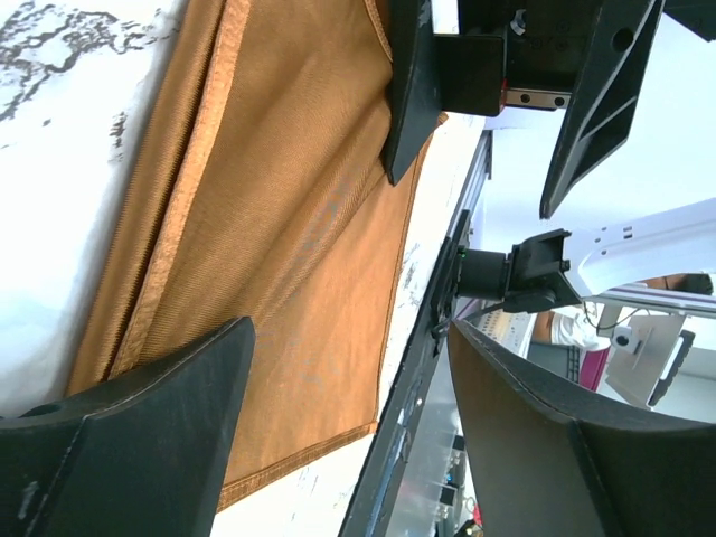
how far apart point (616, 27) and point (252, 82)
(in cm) Approximately 16.1 cm
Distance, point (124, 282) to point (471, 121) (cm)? Approximately 55.5 cm
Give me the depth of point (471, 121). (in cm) Approximately 57.8 cm
